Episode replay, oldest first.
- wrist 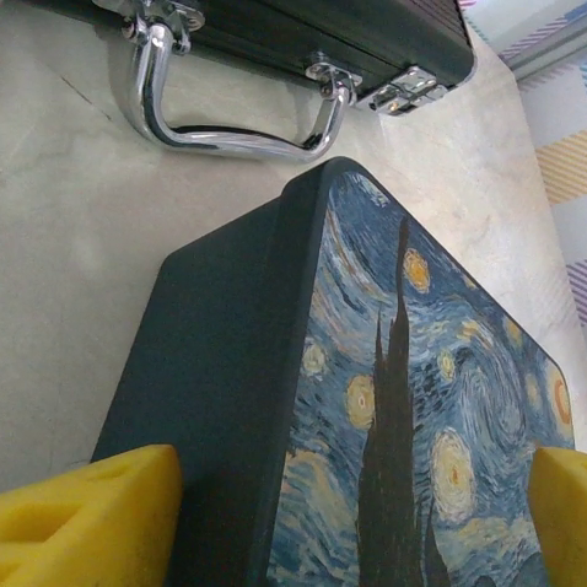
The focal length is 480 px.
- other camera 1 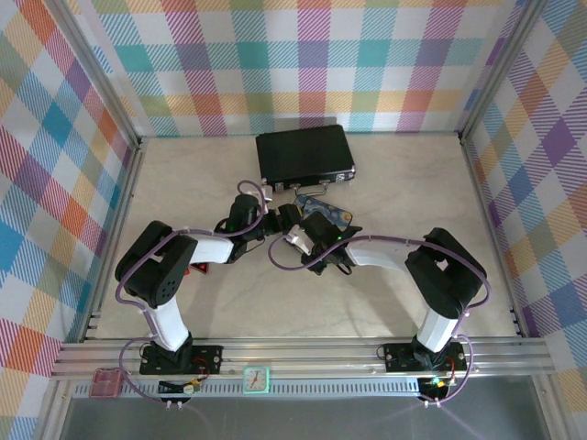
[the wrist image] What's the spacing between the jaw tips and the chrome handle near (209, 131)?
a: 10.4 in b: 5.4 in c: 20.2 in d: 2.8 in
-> b
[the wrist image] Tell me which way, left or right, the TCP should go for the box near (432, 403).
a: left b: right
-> b
